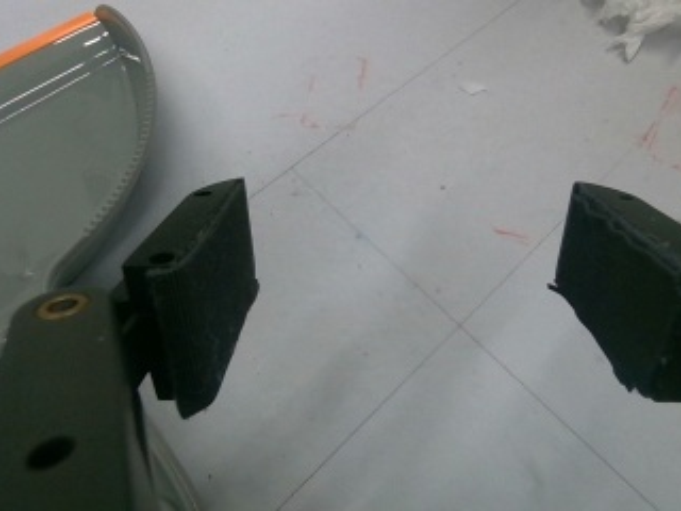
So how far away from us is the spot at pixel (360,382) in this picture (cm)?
I'd say 15.3 cm.
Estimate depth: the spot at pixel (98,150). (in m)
About 0.204 m.
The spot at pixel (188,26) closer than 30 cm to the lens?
Yep.
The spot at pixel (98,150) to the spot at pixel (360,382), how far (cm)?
Roughly 14.8 cm.
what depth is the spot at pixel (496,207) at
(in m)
About 0.177 m.
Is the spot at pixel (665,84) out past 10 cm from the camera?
Yep.
